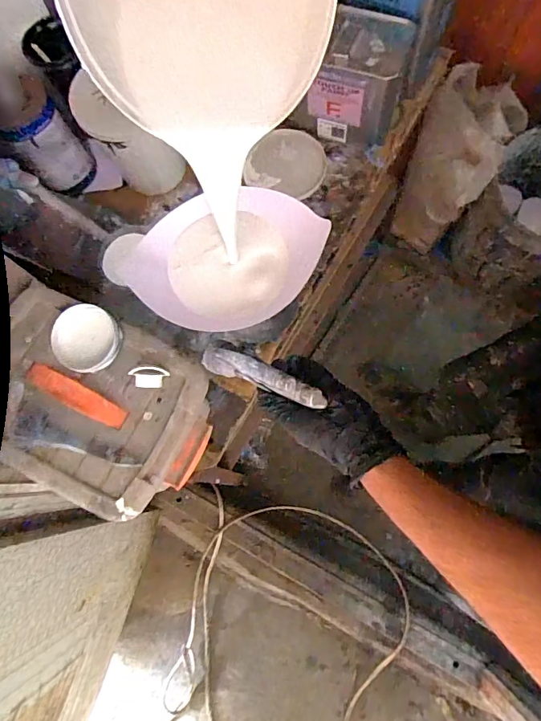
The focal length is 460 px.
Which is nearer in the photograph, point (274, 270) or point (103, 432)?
point (274, 270)

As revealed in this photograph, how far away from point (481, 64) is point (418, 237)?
1.510 ft

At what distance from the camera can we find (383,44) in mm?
662

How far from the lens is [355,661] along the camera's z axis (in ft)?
3.755

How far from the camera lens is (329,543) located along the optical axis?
1.168 metres

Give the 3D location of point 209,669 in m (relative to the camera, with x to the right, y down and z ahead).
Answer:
(-0.160, 0.816, 1.214)

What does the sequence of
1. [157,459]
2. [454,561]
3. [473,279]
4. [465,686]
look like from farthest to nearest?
[473,279], [465,686], [157,459], [454,561]

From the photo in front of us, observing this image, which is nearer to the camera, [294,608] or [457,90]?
[457,90]

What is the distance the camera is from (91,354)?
540 mm

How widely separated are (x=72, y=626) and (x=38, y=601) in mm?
199

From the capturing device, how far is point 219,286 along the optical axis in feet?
1.097

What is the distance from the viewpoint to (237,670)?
1208 millimetres

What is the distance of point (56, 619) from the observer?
758 mm

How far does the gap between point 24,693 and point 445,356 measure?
1.201 metres

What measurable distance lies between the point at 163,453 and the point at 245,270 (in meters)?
0.273

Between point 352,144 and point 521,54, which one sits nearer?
point 352,144

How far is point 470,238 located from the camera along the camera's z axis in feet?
4.340

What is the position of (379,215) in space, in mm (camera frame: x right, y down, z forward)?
(265, -353, 1119)

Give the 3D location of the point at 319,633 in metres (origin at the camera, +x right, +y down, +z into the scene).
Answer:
(0.128, 0.707, 1.192)

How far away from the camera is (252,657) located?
120.7cm

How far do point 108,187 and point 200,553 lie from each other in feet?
3.106

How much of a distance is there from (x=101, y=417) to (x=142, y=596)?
3.042 feet

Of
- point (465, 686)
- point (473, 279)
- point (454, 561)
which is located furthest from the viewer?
point (473, 279)
